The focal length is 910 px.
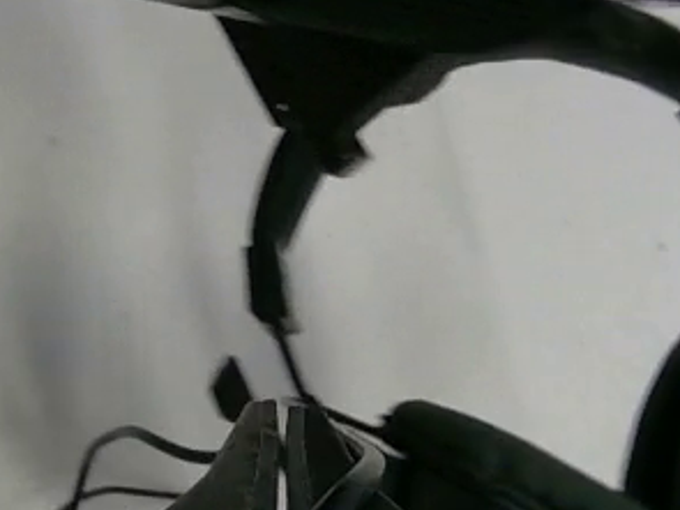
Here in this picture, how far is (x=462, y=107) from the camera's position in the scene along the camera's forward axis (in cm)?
55.7

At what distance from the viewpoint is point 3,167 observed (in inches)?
15.77

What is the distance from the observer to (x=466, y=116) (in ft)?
1.83

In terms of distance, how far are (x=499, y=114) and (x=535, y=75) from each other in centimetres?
4.7

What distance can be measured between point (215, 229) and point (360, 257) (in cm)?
8.7

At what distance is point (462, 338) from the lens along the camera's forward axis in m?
0.52

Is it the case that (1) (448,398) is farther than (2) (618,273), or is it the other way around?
(2) (618,273)

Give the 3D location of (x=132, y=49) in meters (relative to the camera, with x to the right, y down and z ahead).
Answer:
(-0.104, -0.102, 0.447)

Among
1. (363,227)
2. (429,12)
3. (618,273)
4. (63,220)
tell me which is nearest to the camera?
(429,12)

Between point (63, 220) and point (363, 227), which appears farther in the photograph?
point (363, 227)

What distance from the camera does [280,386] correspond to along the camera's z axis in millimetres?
452

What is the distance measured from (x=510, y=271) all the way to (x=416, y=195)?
0.08 m

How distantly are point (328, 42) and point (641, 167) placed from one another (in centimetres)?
46.3

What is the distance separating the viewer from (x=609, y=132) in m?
0.62

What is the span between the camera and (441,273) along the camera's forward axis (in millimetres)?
523

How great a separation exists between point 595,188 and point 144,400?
339 mm

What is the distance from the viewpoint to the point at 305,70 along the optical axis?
0.23m

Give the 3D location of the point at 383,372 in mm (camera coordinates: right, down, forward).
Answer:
(23, 63, 488)

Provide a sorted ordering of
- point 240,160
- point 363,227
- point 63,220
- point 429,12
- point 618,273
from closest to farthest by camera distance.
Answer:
point 429,12
point 63,220
point 240,160
point 363,227
point 618,273

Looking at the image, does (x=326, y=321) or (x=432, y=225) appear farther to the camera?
(x=432, y=225)

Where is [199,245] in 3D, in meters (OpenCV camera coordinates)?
(-0.070, -0.004, 0.445)

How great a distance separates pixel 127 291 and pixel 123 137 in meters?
0.08

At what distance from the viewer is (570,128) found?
1.979ft
